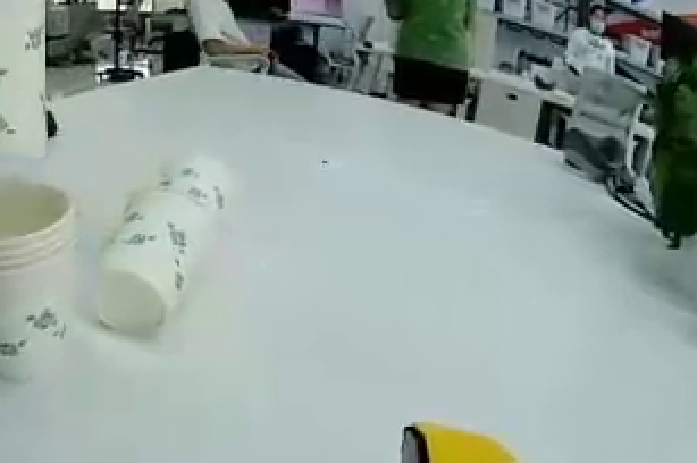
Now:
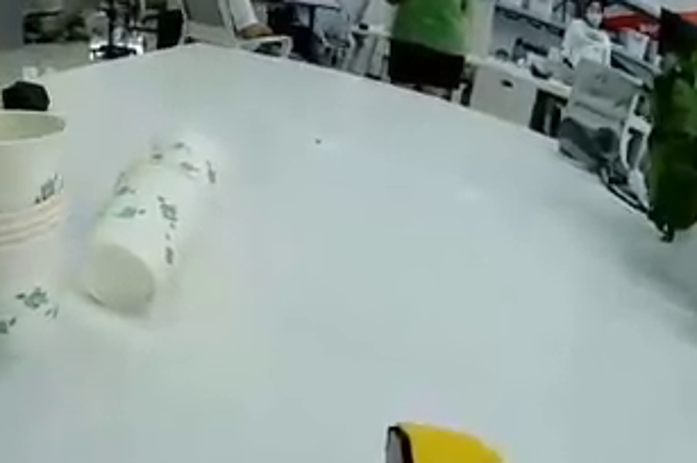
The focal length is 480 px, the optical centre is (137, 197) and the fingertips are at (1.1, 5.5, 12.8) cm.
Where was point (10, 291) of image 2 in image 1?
[19, 314]
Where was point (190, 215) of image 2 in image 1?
[199, 240]
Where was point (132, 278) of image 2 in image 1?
[143, 303]
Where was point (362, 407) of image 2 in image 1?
[372, 417]
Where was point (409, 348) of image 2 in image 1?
[418, 359]
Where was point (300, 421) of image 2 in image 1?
[310, 434]
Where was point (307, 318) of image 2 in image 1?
[316, 337]
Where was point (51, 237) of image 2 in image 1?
[59, 261]
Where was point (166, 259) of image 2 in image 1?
[176, 285]
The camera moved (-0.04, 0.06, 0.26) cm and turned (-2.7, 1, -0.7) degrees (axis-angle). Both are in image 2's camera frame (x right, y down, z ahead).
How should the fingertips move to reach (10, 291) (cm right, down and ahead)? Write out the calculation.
Same point in image 1: (19, 314)
Lens distortion: small
Corrected for the turn = (19, 314) rotated by (2.7, -1, 0.7) degrees = (10, 289)
Shift in y = 289 - 291 = -2 px, too small to triangulate
Depth by eye ~ 23.5 cm
Right of the camera ~ -6.5 cm
Down from the camera ~ 4.8 cm
From the fingertips = (right, down, depth) - fingertips = (-6.5, 4.8, 23.5) - (1.1, 5.5, 12.8) = (-7.6, -0.7, 10.7) cm
Would the fingertips close on that exact spot? no
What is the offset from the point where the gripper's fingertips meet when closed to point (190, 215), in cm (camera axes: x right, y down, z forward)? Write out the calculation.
Same point in image 1: (199, 240)
Lens distortion: small
Corrected for the turn = (199, 240) rotated by (2.7, -1, 0.7) degrees = (190, 218)
Shift in y = 218 - 215 = 3 px, too small to triangulate
Depth by eye ~ 30.6 cm
Right of the camera = (x - centre x) * depth / focal length = (190 - 137) * 30.6 / 480 = 3.4 cm
Down from the camera = (y - centre y) * depth / focal length = (215 - 197) * 30.6 / 480 = 1.1 cm
From the fingertips = (right, down, depth) - fingertips = (3.4, 1.1, 30.6) - (1.1, 5.5, 12.8) = (2.3, -4.4, 17.8) cm
Would the fingertips close on that exact spot? no
